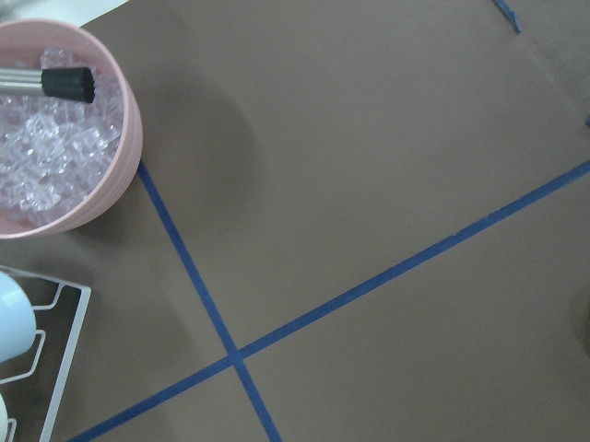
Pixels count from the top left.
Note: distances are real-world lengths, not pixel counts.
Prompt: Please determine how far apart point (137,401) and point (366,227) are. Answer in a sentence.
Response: That's roughly 27.0 cm.

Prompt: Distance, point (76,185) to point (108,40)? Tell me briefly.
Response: 18.6 cm or so.

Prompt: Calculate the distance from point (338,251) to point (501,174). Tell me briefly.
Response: About 16.9 cm apart.

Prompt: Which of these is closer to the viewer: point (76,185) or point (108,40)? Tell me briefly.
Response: Point (76,185).

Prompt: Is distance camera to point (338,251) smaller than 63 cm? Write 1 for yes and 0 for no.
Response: 1

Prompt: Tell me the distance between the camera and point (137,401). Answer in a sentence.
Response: It's 40.1 cm away.

